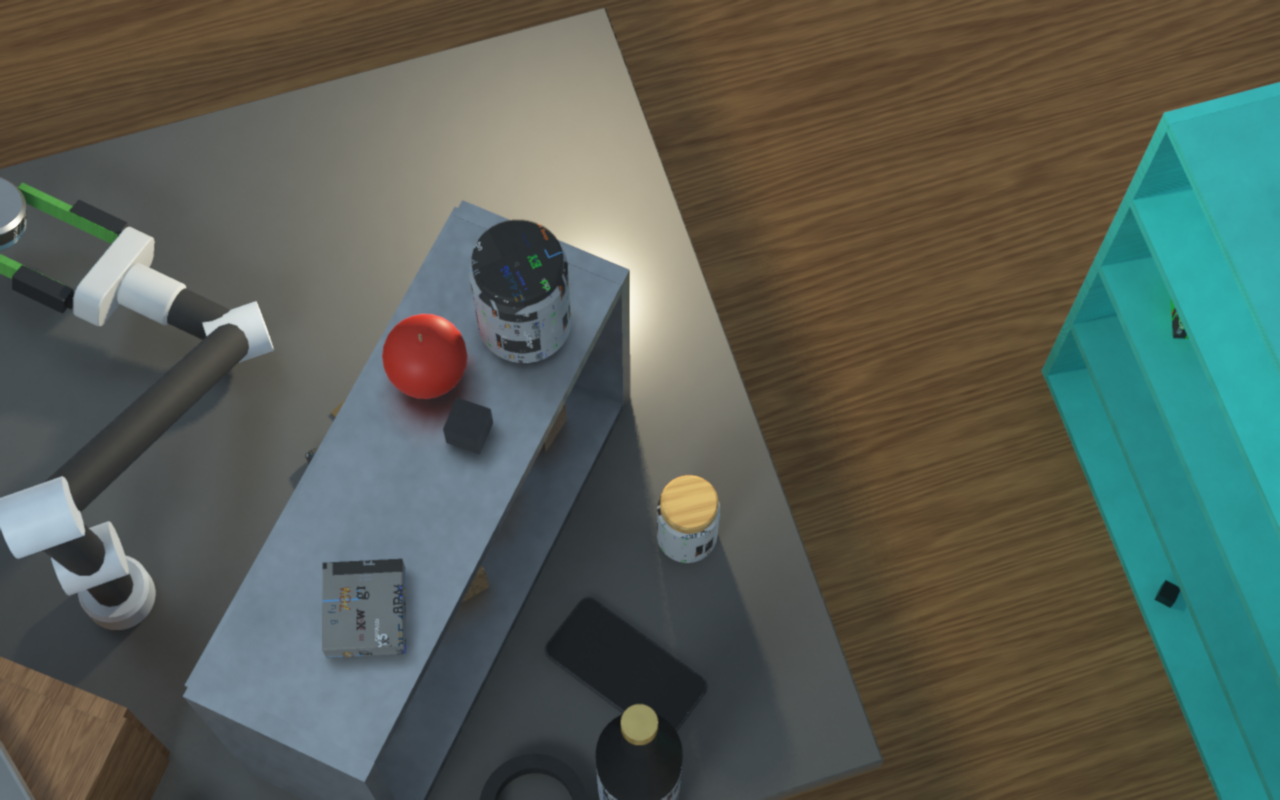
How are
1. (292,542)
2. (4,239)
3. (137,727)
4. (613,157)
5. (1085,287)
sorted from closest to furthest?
(292,542)
(137,727)
(4,239)
(613,157)
(1085,287)

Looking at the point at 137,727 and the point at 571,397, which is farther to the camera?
the point at 571,397

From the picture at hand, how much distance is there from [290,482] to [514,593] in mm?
264

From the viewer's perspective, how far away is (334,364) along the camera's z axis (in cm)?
204.6

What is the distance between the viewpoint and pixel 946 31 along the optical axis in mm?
3179

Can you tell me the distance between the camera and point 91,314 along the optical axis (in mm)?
1967

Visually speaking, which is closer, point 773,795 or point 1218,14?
point 773,795

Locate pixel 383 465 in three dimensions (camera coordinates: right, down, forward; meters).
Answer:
(-0.222, 0.057, 1.688)

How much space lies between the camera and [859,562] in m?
2.826

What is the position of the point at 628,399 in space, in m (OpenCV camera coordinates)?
(-0.012, -0.001, 2.028)

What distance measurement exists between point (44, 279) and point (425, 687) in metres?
0.564

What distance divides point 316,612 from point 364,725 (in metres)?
0.106

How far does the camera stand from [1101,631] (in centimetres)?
278.7

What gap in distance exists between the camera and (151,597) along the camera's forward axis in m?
1.930

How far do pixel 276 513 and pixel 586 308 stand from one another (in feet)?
1.456

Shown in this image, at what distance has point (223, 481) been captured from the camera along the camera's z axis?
1.995 m

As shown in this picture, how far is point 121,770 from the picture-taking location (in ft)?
5.770
